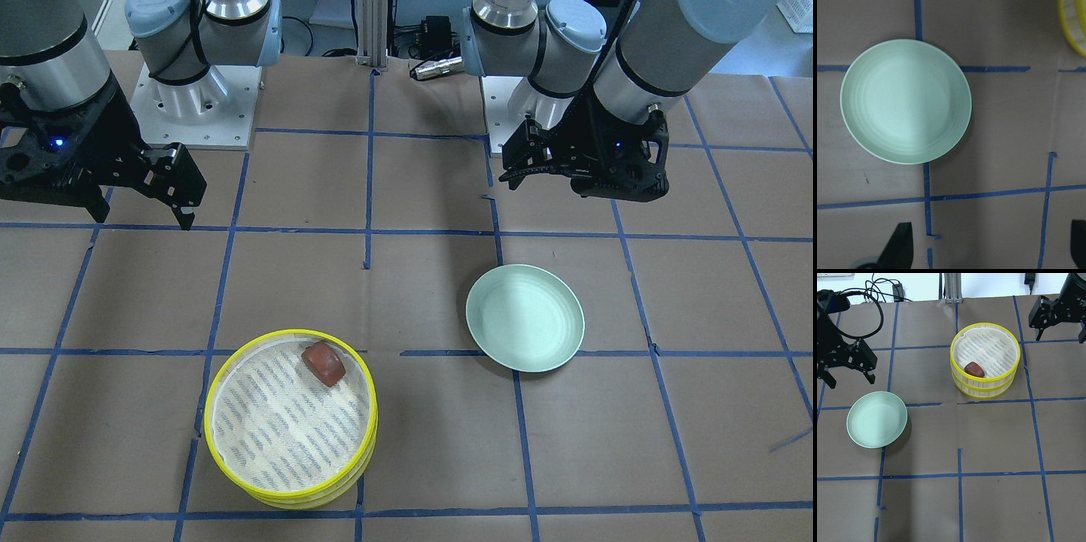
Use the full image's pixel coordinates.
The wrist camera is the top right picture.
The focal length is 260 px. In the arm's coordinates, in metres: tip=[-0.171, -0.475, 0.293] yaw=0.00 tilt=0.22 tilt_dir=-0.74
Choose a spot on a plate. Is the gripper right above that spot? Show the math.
Plate: at (905, 100)
Going straight down, the gripper lands at: (949, 125)
Offset right in the picture ≈ -0.071 m
Offset up in the picture ≈ 0.046 m
Picture right, in the arm's axes = (cos(yaw), sin(yaw)) = (cos(0.00), sin(0.00)) = (1.000, 0.000)
Picture up, in the arm's axes = (-sin(yaw), cos(yaw)) = (0.000, 1.000)
Move = offset right × picture right + offset up × picture up = -0.071 × (1.000, 0.000) + 0.046 × (0.000, 1.000) = (-0.071, 0.046) m
Target = tip + move = (-0.171, -0.475) + (-0.071, 0.046) = (-0.242, -0.429) m
Distance to move = √((-0.071)² + 0.046²) = 0.085 m
Lined up (within 0.02 m)? 0.085 ≥ 0.02, so no
